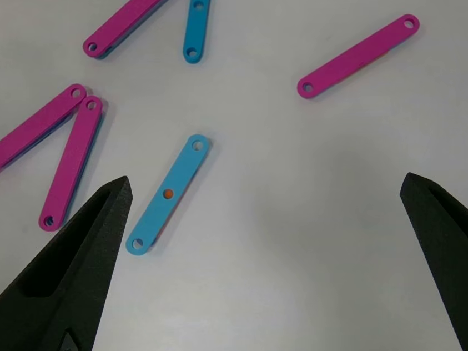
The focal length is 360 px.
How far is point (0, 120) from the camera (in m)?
0.35
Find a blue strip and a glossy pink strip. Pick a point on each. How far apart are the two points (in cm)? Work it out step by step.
Blue strip: pixel (150, 224), depth ≈ 31.1 cm
Glossy pink strip: pixel (56, 110), depth ≈ 33.2 cm
Gap across the image ≈ 13.9 cm
Depth gap = 33.2 − 31.1 = 2.1 cm
Straight-line distance = √(gap across the image² + depth gap²) = √(13.9² + 2.1²) = 14.1 cm
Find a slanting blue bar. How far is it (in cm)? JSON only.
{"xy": [195, 36], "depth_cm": 34.1}
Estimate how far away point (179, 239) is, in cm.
32.1
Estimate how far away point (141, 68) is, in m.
0.35
